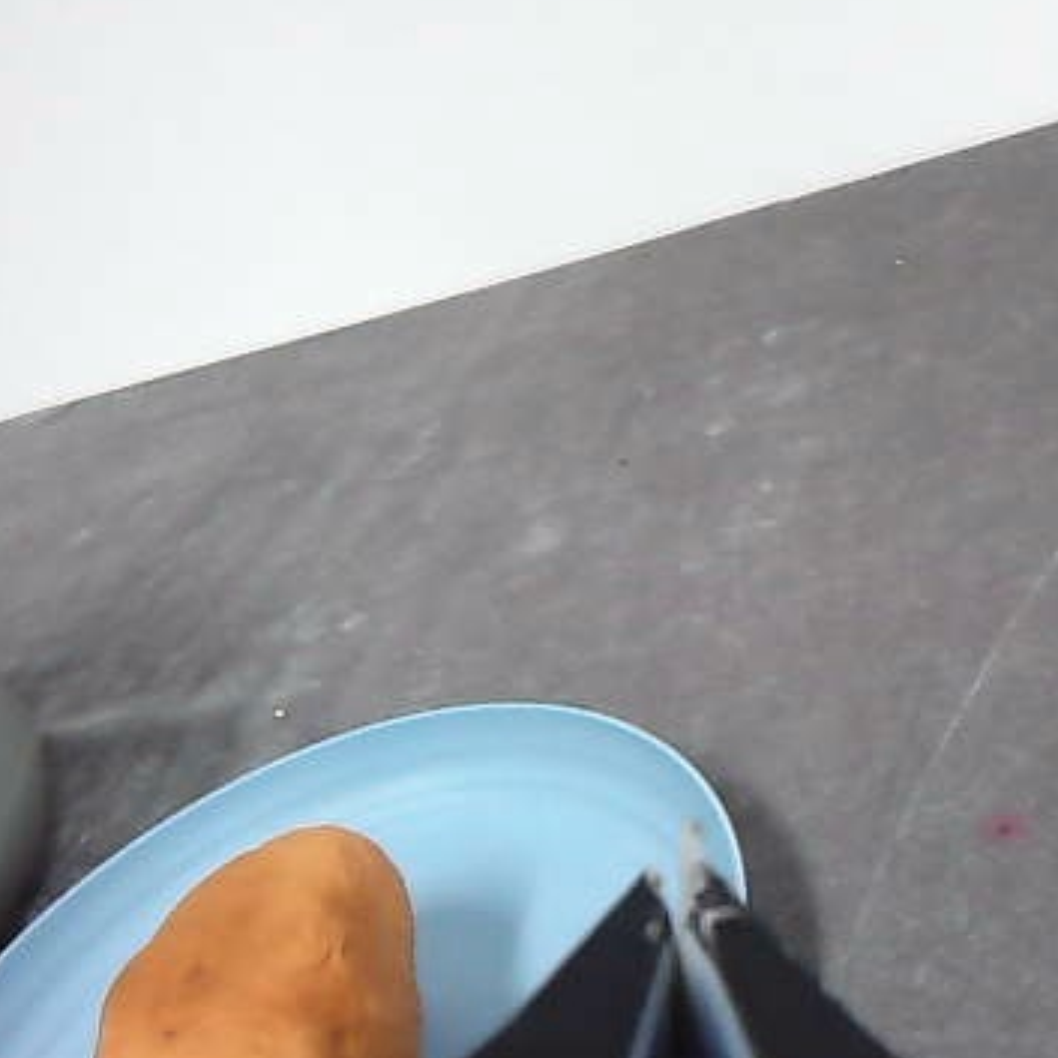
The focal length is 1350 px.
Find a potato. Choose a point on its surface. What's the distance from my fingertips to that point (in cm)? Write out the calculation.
Where the fingertips would meet: at (679, 903), depth ≈ 13.4 cm
Potato: at (259, 999), depth ≈ 24.9 cm
Forward = object depth − fingertip depth = 24.9 − 13.4 = 11.5 cm
Right of the fingertips ≈ -7.7 cm
Down from the fingertips ≈ 4.0 cm
Straight-line distance = √(forward² + right² + down²) = √(11.5² + (-7.7)² + 4.0²) = 14.4 cm
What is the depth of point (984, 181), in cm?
66.2
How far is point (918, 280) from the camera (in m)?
0.584
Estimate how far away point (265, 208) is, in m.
0.786
